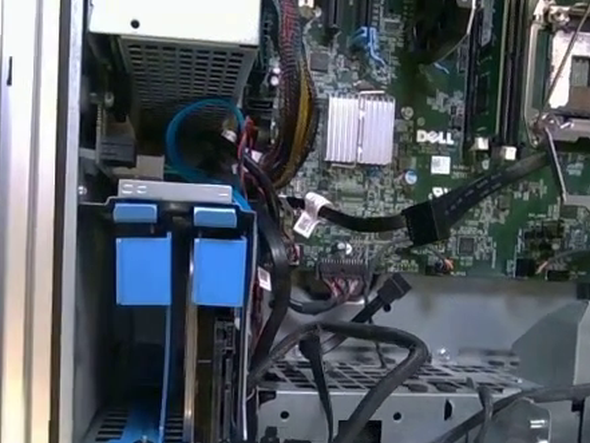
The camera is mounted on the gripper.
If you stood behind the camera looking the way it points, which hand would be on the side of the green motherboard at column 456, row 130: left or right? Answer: right
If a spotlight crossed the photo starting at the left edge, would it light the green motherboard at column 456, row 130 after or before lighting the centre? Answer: after
